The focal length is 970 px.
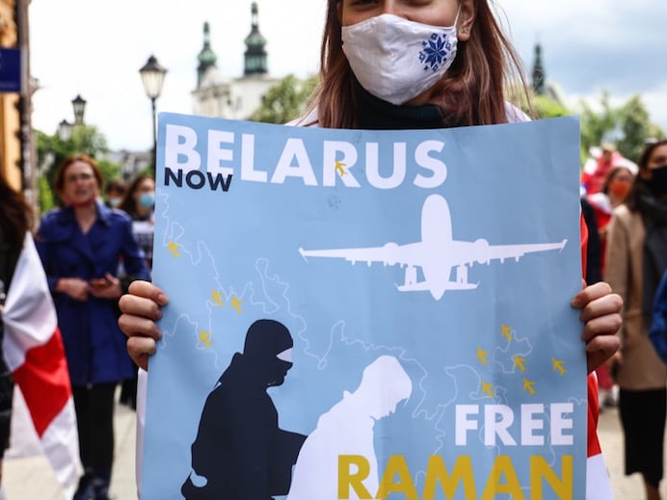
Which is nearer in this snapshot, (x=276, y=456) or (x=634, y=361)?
(x=276, y=456)

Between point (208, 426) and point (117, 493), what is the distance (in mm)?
4771

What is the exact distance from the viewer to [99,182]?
613 cm

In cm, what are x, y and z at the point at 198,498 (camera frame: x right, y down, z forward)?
(-20, 37, 146)

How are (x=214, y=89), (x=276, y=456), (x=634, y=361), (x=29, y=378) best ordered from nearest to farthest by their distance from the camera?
(x=276, y=456), (x=29, y=378), (x=634, y=361), (x=214, y=89)

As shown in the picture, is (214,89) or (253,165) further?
(214,89)

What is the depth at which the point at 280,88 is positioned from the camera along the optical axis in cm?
2094

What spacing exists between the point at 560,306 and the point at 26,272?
317 centimetres

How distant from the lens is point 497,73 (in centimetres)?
182

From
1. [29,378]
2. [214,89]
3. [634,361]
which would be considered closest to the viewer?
[29,378]

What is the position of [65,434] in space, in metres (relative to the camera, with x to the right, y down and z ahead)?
(-1.14, 0.79, 4.17)

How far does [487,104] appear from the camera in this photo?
1762mm

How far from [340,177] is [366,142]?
7 centimetres

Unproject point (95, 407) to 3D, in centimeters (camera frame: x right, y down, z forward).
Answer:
(-134, 89, 550)

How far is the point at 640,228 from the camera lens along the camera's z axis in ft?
17.7

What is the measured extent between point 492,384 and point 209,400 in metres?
0.43

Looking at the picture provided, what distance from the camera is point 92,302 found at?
227 inches

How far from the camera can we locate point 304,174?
1.54 meters

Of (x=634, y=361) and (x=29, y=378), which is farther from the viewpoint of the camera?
(x=634, y=361)

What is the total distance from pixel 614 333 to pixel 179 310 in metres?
0.68

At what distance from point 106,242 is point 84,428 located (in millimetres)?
1101

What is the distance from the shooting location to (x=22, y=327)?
404 cm

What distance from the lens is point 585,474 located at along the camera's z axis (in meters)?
1.45
